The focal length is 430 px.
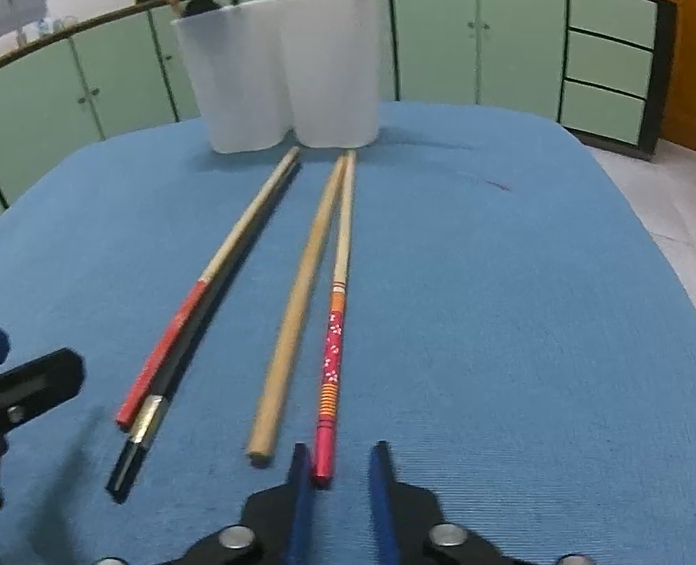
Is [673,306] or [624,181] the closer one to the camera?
[673,306]

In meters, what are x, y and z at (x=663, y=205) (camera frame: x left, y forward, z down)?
(-1.150, 1.228, -0.332)

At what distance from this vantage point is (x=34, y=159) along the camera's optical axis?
45.75 inches

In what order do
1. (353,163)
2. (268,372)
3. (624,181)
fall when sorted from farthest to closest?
(624,181), (353,163), (268,372)

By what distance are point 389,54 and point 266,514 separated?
6.556 feet

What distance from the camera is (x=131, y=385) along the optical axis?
0.153 metres

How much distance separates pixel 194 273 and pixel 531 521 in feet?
0.606

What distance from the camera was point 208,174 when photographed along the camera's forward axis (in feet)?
1.004

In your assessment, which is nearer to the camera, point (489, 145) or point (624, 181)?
point (489, 145)

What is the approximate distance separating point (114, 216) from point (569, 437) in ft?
1.012

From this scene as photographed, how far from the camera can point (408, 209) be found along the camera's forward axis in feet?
0.769

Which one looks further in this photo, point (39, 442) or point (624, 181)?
point (624, 181)

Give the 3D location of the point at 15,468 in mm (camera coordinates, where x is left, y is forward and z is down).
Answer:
(139, 123, 71)

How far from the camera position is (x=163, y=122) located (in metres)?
1.739

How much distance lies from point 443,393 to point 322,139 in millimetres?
234

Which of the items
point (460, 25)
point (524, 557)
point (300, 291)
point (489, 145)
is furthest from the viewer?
point (460, 25)

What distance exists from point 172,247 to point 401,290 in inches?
5.29

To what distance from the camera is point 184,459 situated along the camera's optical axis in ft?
0.413

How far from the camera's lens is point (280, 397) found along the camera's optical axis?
13.9 cm

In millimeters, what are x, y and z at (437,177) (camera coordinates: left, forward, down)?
(-57, 265, -69)

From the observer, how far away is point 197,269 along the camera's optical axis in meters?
0.210

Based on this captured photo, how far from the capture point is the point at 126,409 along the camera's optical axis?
0.139 meters

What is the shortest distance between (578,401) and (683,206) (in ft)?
5.443
